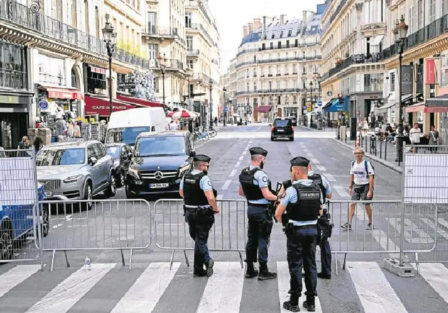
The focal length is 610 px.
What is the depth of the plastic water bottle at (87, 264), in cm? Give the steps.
Edge pixels: (87, 256), (87, 270)
Real size ≈ 21.2 cm
Size in pixels = 270 - 256 = 14 px
Distance = focal length × real size / size in pixels = 610 × 21.2 / 14 = 923.7 cm
